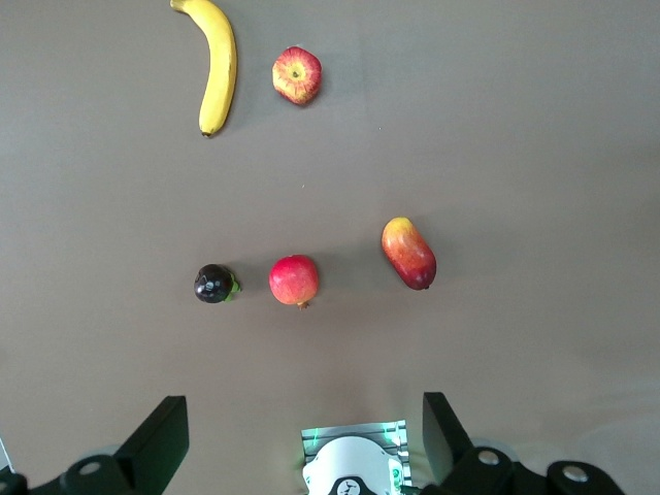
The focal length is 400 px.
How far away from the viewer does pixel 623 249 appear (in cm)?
64.7

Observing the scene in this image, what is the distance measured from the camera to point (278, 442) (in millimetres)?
759

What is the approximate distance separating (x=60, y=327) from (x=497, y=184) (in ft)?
2.58

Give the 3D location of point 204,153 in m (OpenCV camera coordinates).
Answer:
(-0.201, -0.155, 0.625)

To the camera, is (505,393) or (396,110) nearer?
(396,110)

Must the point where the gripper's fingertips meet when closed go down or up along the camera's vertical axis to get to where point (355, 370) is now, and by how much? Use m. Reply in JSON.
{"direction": "down", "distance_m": 0.151}

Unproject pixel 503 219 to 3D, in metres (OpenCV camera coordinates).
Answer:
(0.274, -0.053, 0.639)

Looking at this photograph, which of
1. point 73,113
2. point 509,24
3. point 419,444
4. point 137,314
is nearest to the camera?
point 509,24

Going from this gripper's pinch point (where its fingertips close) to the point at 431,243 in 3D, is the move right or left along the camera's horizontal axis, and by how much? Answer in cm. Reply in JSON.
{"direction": "right", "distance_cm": 17.1}

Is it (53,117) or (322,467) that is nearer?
(53,117)

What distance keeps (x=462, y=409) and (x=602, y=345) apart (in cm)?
26.8

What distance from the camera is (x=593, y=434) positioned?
73.9 cm

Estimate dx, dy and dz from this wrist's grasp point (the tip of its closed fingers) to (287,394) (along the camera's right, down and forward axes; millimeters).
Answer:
(-74, 199, 567)

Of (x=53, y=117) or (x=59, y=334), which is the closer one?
(x=53, y=117)

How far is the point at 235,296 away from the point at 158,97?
33.7 centimetres

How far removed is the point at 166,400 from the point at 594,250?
2.273 feet

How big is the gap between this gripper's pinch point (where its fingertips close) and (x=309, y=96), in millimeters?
484

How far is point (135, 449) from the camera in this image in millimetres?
115

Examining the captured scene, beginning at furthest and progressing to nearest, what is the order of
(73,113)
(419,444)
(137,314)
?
(419,444), (137,314), (73,113)

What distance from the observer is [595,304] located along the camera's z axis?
67.4 centimetres

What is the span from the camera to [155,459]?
0.12 m

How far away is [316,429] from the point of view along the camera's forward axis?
0.75 meters

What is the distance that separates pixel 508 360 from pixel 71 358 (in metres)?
0.79

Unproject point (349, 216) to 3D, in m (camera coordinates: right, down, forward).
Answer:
(0.026, -0.058, 0.645)

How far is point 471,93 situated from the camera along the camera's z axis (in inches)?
23.31

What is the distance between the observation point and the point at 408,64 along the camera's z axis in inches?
23.03

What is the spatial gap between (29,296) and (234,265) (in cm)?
37.2
